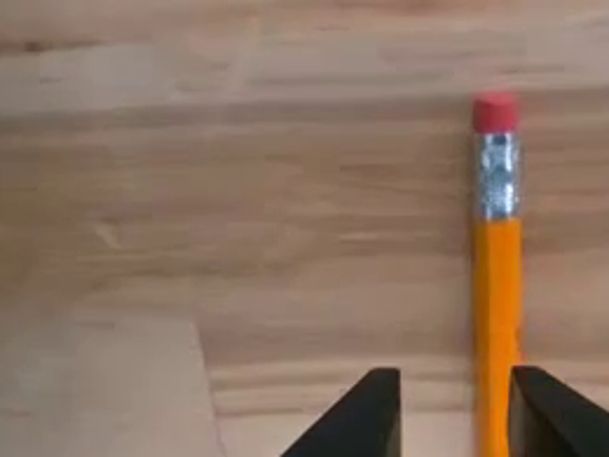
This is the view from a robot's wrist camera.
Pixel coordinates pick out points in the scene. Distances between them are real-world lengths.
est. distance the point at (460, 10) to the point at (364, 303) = 53 mm
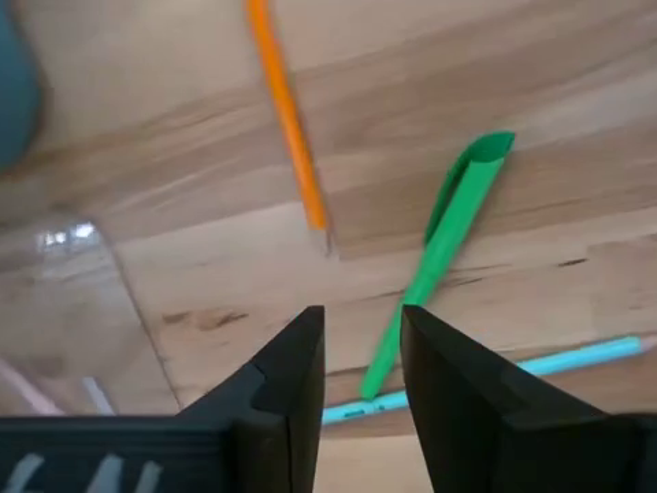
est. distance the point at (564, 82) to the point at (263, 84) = 117 mm
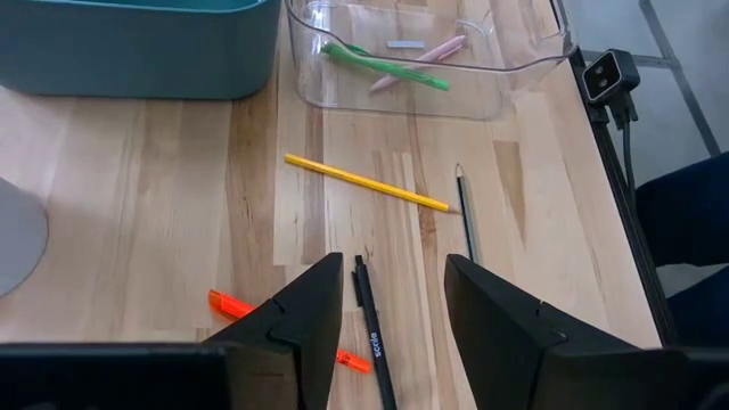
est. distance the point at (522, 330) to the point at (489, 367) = 19 mm
